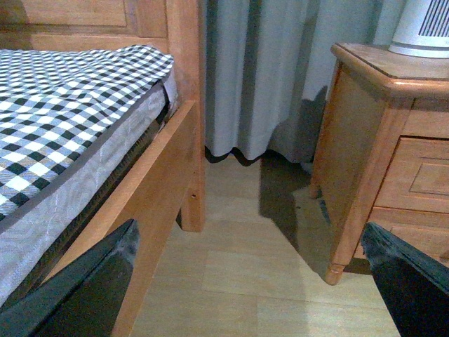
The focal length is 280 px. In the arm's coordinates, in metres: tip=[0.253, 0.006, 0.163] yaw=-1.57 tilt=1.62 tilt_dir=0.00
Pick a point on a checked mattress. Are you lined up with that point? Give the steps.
Checked mattress: pixel (62, 106)
Going straight down, the gripper lands: below the picture
Offset right in the picture ≈ -0.170 m
Offset up in the picture ≈ 0.199 m
Picture right, in the arm's axes = (cos(yaw), sin(yaw)) = (cos(-1.57), sin(-1.57)) = (0.001, -1.000)
Picture up, in the arm's axes = (-sin(yaw), cos(yaw)) = (1.000, 0.001)
Move = offset right · picture right + offset up · picture up = -0.170 · (0.001, -1.000) + 0.199 · (1.000, 0.001) = (0.199, 0.170) m
Goal = tip + move = (0.253, 0.006) + (0.199, 0.170) = (0.452, 0.176) m
Length of the move = √(0.199² + 0.170²) = 0.262 m
Lined up (within 0.02 m)? 0.262 ≥ 0.02, so no
